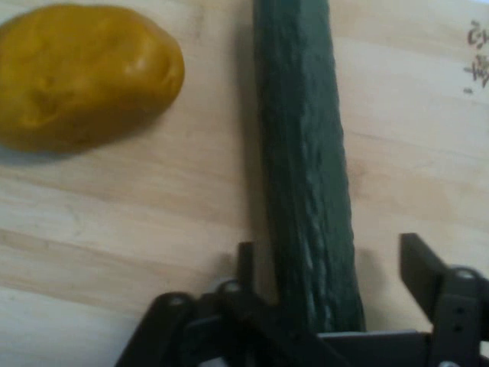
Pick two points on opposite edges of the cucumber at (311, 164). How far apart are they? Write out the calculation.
Physical size ~ 3.3 cm
Edge pixels: (265, 170), (345, 161)
Size in pixels = sqrt((345 - 265)**2 + (170 - 161)**2) = 81 px
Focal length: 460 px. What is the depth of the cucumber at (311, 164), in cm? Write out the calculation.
Distance = focal length * physical size / size in pixels = 460 * 3.3 / 81 = 18.7 cm
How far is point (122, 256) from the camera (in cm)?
21.0
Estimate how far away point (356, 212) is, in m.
0.226
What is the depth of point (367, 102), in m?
0.247
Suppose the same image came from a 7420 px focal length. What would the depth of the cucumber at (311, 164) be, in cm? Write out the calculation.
Distance = focal length * physical size / size in pixels = 7420 * 3.3 / 81 = 302.3 cm
